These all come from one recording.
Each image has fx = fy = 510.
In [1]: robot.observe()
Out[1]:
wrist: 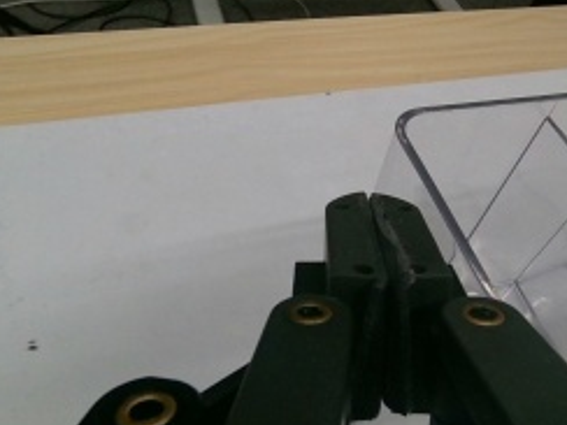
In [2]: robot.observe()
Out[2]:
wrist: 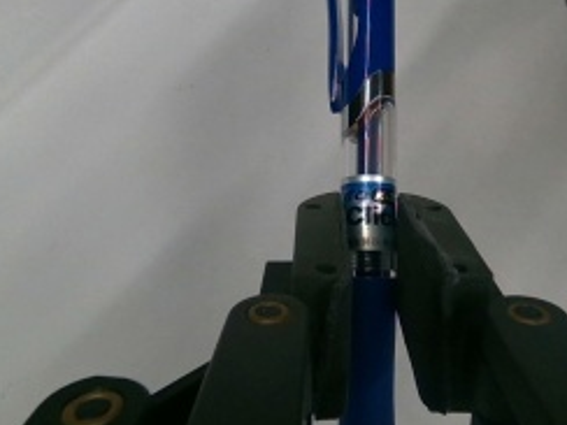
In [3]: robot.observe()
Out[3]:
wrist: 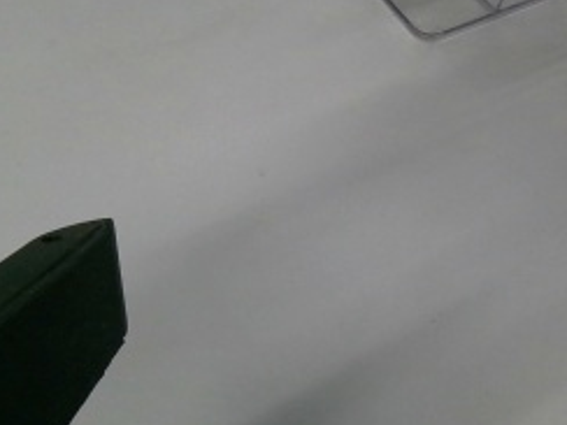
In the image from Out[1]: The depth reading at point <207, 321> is 0.18 m.
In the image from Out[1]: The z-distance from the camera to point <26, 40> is 0.30 m.
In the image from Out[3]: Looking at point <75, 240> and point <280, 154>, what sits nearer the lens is point <75, 240>.
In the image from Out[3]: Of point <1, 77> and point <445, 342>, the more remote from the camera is point <1, 77>.
